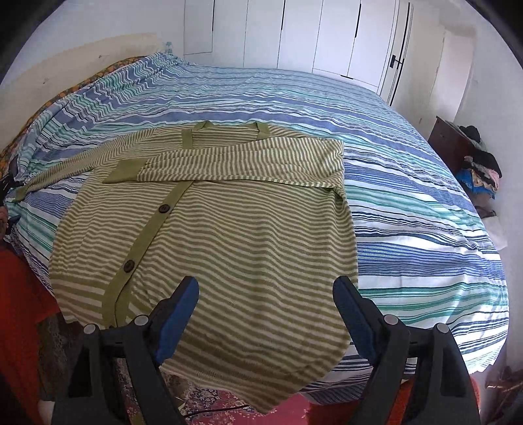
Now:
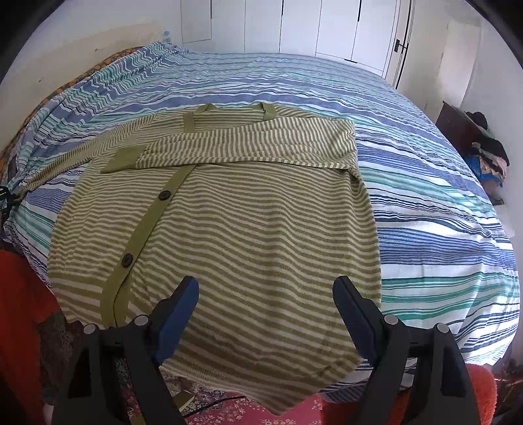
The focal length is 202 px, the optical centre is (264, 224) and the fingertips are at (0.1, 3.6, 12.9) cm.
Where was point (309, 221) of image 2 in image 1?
[293, 236]
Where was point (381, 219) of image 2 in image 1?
[362, 235]
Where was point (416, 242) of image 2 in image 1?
[396, 255]
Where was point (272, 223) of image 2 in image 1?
[260, 237]
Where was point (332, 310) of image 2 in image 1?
[311, 315]
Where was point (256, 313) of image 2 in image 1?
[243, 315]
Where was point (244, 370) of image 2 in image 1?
[232, 366]
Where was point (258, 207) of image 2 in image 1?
[248, 222]
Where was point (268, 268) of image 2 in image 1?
[255, 276]
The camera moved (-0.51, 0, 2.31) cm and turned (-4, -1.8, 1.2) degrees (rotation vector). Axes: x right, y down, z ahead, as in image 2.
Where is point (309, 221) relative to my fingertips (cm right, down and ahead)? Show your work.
Match in image 1: (293, 236)
Lens distortion: small
With the camera's turn undone = (293, 236) rotated by (4, 1.8, -1.2) degrees = (300, 221)
Parallax in x = 300 − 309 = -9 px, too small to triangulate
Estimated depth ≈ 19.5 cm
Right of the camera = (x − centre x) × depth ÷ focal length = (309 − 264) × 19.5 ÷ 202 = 4.3 cm
Down from the camera = (y − centre y) × depth ÷ focal length = (221 − 224) × 19.5 ÷ 202 = -0.3 cm
From the fingertips = (right, down, depth) − fingertips = (4.3, -0.3, 19.5) − (0.1, 3.6, 12.9) = (4.2, -3.9, 6.6) cm
Between the fingers? no
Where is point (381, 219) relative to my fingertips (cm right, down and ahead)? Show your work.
Match in image 1: (362, 235)
Lens distortion: too large to triangulate
Estimated depth ≈ 20.9 cm
Right of the camera ≈ 13.9 cm
Down from the camera ≈ -0.5 cm
From the fingertips = (right, down, depth) − fingertips = (13.9, -0.5, 20.9) − (0.1, 3.6, 12.9) = (13.8, -4.1, 8.0) cm
Between the fingers? no
